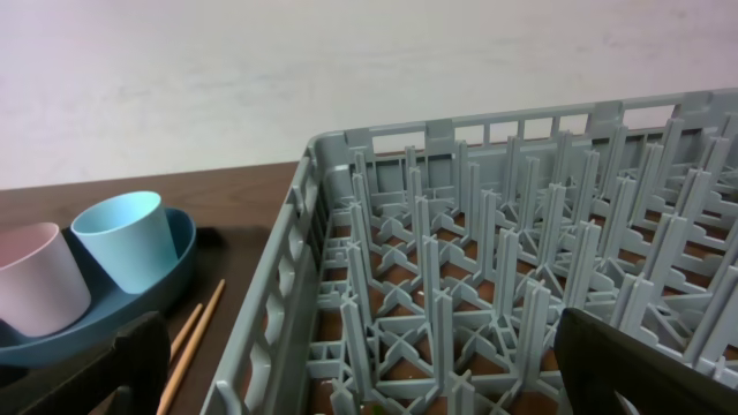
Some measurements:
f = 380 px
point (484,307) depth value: 0.29 m
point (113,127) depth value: 0.62 m
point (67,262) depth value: 0.33 m
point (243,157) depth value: 0.63 m
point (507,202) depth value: 0.41 m
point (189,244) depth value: 0.36 m
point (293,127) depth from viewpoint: 0.60 m
